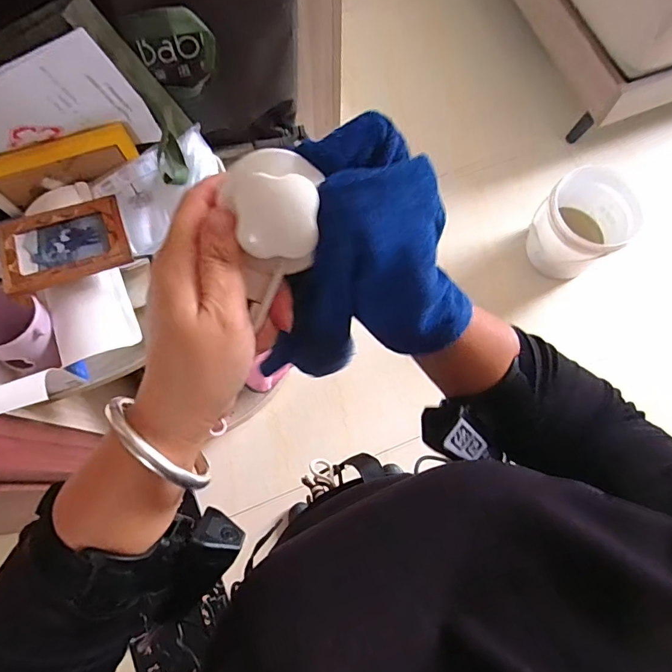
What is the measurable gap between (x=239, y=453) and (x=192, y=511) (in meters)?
1.088

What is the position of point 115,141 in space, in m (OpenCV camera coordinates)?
(-0.294, -0.257, 0.636)

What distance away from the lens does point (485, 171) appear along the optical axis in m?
1.580

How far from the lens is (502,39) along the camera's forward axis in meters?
1.546

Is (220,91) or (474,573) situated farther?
(220,91)

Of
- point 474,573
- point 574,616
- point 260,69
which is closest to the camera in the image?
point 574,616

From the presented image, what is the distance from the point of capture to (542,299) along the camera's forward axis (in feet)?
4.747

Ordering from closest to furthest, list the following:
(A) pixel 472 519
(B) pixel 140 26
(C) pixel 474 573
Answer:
(C) pixel 474 573 → (A) pixel 472 519 → (B) pixel 140 26

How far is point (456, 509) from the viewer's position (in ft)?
0.780

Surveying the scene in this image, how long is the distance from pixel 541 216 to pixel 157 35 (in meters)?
1.076

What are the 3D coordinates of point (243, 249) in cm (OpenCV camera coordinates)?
(-4.5, -4.1, 22.6)

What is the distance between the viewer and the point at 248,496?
131.0cm

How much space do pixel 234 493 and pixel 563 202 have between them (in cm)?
132.7

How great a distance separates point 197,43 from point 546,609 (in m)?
0.665

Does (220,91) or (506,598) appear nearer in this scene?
(506,598)

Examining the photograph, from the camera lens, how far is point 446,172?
1.632 metres

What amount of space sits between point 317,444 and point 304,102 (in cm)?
89.4

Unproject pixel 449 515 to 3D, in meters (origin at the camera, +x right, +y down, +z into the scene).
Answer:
(0.061, 0.097, 0.237)

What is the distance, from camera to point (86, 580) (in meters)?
0.222

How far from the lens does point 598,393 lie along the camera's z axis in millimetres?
334

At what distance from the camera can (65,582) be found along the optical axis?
22.2cm

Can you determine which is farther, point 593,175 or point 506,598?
point 593,175

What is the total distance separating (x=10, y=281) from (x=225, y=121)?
0.359 metres
